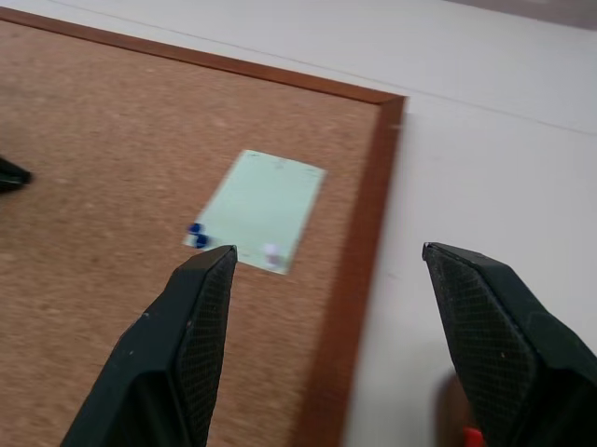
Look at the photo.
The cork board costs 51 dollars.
Q: In this picture, how far from the camera is the point at 274,362?
A: Relative to the camera, the point at 274,362 sits at a depth of 14.1 centimetres.
Q: Depth reading at the flat rectangular green note at 258,208?
A: The range from the camera to the flat rectangular green note at 258,208 is 19.2 centimetres.
Q: For this image, determine the depth of the point at 18,235.
A: The distance from the camera to the point at 18,235 is 17.0 centimetres.
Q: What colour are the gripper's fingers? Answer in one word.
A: Black
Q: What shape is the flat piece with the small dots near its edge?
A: Rectangular
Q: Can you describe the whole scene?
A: A speckled brown board with a darker brown border lies on a white surface, with a pale green rectangle on it that has small blue and whitish spots. Two dark gripper fingers reach in from the bottom of the view. Part of a dark object shows at the left edge, and something brown and red is partly hidden at the lower right.
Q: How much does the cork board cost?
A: The cork board costs 51 dollars.
